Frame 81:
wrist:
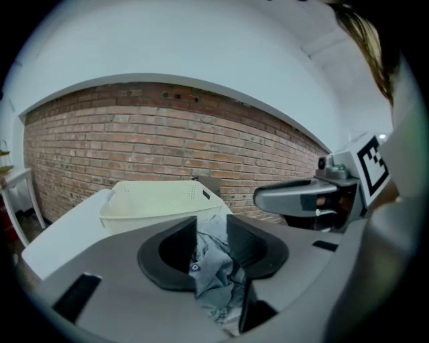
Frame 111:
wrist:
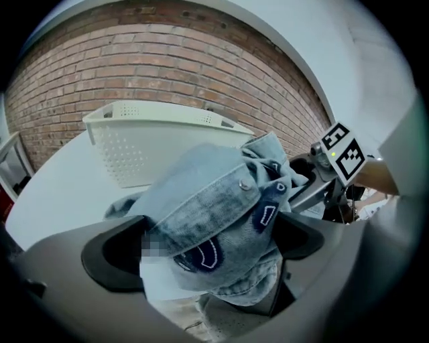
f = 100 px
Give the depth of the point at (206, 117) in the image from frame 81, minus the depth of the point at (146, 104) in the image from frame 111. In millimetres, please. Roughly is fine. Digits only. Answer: 328
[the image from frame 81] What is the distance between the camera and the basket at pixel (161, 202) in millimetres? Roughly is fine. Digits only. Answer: 422
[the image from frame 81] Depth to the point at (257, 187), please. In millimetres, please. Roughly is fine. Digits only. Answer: 804
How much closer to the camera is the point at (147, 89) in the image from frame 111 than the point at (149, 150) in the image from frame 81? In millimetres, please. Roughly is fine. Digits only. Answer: 176
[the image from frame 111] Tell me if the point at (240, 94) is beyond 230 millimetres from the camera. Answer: Yes
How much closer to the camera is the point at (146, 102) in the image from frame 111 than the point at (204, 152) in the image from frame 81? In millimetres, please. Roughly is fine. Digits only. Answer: 373
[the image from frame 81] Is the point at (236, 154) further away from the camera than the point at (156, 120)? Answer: Yes
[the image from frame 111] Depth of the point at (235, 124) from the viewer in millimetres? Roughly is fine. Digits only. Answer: 307
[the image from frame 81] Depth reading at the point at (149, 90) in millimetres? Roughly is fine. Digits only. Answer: 450
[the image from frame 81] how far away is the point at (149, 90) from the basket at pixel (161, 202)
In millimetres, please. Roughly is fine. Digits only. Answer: 645
